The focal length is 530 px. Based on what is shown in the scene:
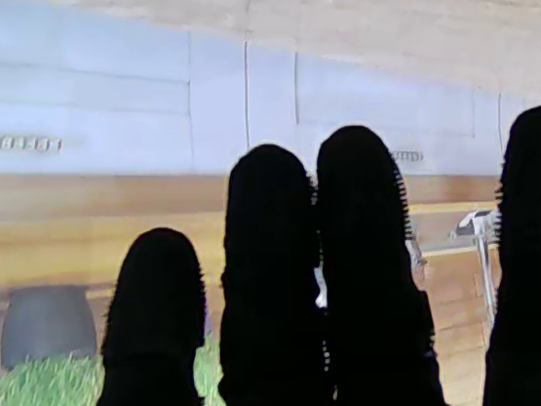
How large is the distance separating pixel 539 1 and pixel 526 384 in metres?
0.28

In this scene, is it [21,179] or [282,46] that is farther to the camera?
[282,46]

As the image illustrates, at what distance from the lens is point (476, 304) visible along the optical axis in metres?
0.59

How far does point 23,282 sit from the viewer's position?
0.41 m

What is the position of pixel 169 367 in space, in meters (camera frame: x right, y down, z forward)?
(-0.019, 0.032, 0.112)

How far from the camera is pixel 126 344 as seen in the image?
115 mm

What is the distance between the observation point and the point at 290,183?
0.367 ft

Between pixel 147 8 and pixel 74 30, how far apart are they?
0.06 m

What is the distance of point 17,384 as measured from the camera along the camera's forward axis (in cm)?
40.5

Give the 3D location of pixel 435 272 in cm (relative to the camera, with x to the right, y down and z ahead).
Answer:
(18.5, 7.8, 57.5)

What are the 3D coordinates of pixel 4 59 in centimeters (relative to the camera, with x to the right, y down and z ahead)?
(-17.4, -9.7, 40.2)

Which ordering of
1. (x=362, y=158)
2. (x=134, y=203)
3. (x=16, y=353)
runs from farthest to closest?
(x=134, y=203) → (x=16, y=353) → (x=362, y=158)

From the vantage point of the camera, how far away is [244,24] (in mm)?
413

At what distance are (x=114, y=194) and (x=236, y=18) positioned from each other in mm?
162

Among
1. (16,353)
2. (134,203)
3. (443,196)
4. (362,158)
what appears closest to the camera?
(362,158)

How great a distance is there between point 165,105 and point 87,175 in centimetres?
8.0

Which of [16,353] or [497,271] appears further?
[497,271]

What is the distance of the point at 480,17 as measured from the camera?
0.34 metres

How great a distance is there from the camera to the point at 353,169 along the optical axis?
0.11m

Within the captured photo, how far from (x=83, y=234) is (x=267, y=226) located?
34.5 centimetres

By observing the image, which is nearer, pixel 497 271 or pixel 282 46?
pixel 282 46

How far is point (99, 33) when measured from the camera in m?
0.43

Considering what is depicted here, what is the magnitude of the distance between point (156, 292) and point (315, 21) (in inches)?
12.28
